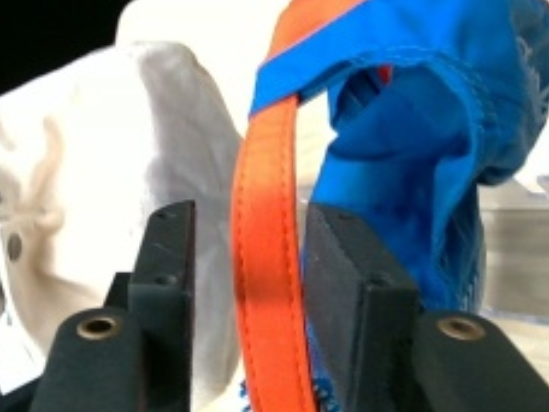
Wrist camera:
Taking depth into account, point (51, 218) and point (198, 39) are 38.3 centimeters apart.
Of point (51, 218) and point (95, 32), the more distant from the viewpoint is point (95, 32).
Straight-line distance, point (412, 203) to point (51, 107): 17.4 centimeters.
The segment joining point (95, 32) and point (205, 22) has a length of 93.3 centimeters.
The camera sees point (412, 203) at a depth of 12.8 centimeters.
